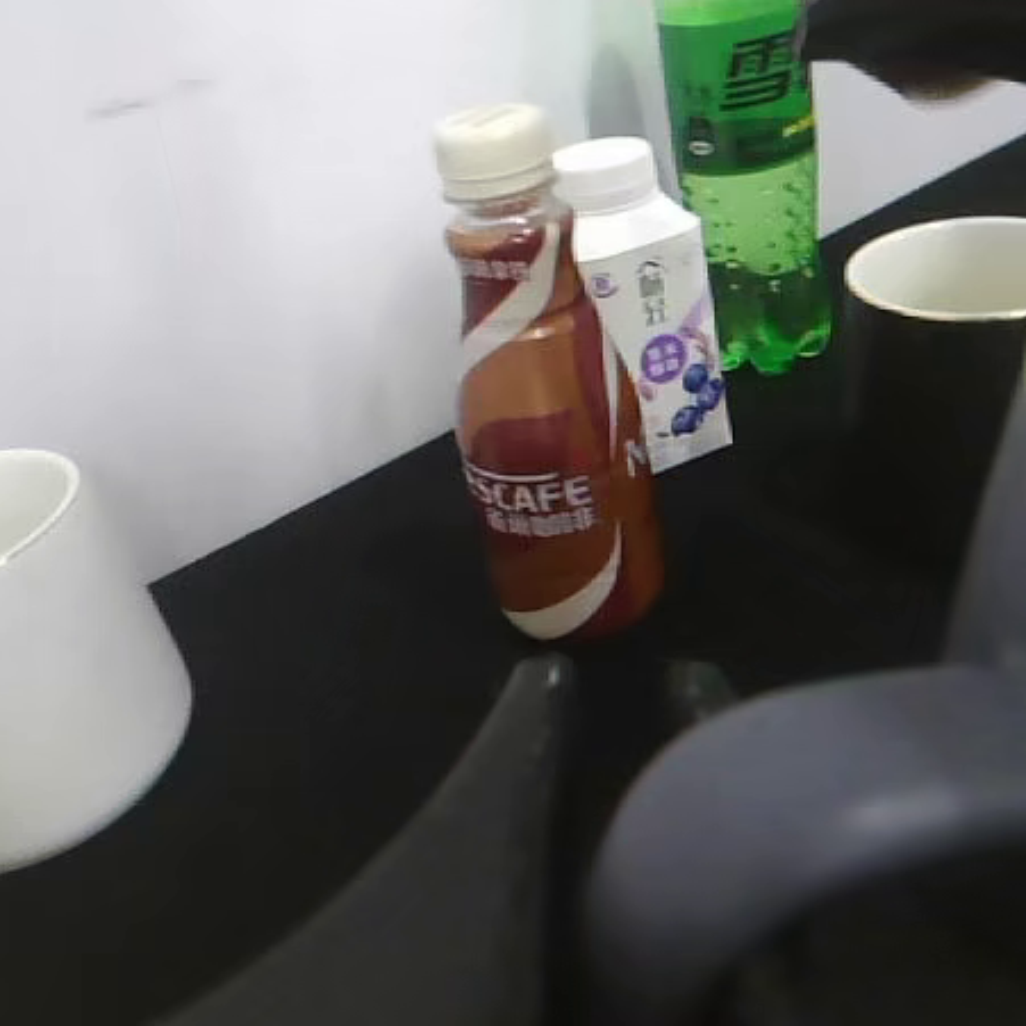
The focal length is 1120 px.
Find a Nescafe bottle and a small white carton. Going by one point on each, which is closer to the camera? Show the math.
Nescafe bottle: pixel (544, 390), depth ≈ 31.9 cm
Small white carton: pixel (647, 312), depth ≈ 41.3 cm
Comparison: 31.9 < 41.3
Closer: Nescafe bottle
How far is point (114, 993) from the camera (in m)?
0.264
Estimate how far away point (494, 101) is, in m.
0.473
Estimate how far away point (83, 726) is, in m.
0.307
